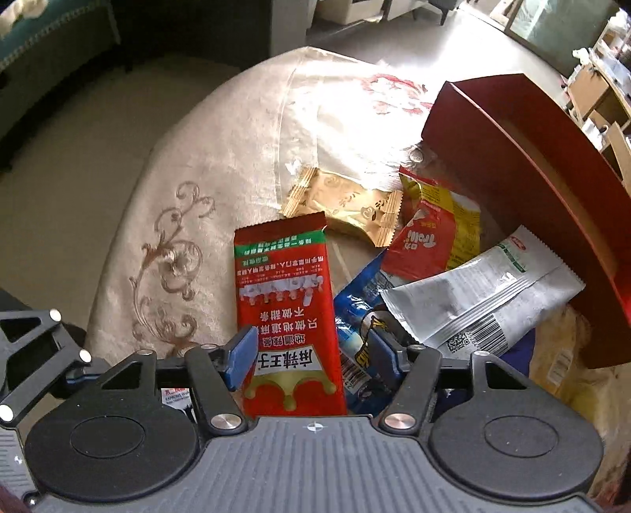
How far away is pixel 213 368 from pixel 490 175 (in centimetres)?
22.5

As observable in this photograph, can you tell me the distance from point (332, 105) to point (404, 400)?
0.25 m

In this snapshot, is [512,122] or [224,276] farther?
[512,122]

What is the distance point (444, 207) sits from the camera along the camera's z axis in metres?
0.18

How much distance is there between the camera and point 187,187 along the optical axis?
199mm

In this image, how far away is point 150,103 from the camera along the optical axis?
1.907ft

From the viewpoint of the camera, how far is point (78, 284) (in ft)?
1.39

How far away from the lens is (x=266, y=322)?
0.15 m

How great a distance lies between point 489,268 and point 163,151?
260 millimetres

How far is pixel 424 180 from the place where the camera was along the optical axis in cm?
21.0

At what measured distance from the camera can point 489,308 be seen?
138 mm

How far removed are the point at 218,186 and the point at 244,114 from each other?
82 millimetres

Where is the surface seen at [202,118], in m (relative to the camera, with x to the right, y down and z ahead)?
(-0.101, -0.134, 0.227)

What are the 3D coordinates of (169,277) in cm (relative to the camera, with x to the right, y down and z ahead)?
(-9.3, 0.6, 17.4)

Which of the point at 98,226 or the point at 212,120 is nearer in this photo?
the point at 212,120

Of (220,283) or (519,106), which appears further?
(519,106)

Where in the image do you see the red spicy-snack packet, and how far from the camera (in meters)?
[284,316], 0.149 meters

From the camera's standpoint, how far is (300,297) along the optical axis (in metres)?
0.15
